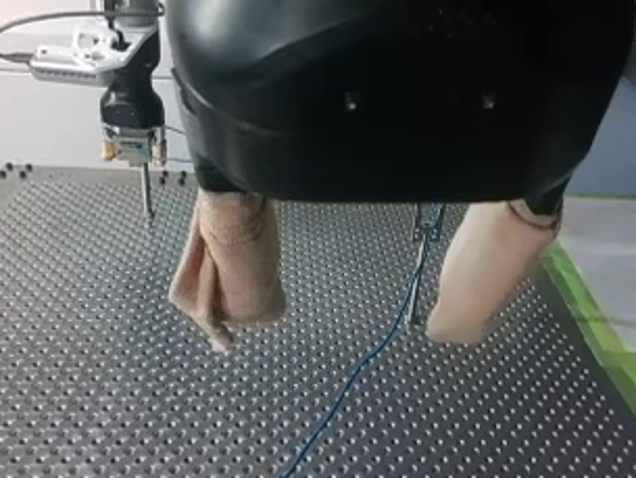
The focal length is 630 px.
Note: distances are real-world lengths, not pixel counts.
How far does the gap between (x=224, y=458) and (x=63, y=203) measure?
21.48 inches

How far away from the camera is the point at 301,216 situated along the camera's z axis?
3.093 feet

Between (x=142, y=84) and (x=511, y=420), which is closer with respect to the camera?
(x=511, y=420)

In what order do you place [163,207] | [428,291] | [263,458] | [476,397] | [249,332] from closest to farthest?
[263,458] → [476,397] → [249,332] → [428,291] → [163,207]

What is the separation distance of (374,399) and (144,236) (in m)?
0.414

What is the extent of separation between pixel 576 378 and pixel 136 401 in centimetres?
44.3

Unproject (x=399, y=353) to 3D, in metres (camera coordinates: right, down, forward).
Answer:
(0.087, 0.123, 0.672)

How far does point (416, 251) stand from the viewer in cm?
87.0

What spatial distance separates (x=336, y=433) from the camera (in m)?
0.568

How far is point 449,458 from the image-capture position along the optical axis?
54.8cm

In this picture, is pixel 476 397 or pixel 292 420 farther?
pixel 476 397

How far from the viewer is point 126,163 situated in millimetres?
1073

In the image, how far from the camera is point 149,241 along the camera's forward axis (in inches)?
33.55

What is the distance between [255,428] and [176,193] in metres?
0.511

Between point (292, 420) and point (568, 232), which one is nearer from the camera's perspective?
point (292, 420)

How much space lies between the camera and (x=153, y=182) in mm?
1010

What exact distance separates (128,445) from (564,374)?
1.436 feet

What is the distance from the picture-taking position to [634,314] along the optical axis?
77.1 centimetres

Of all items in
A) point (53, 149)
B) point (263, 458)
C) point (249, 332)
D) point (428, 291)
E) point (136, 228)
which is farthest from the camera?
point (53, 149)

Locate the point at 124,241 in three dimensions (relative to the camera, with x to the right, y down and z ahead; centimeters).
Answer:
(-25.8, 0.3, 84.8)

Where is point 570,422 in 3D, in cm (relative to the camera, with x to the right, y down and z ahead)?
(24.0, 17.5, 59.6)

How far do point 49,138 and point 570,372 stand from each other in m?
1.148

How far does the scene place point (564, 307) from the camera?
30.31 inches
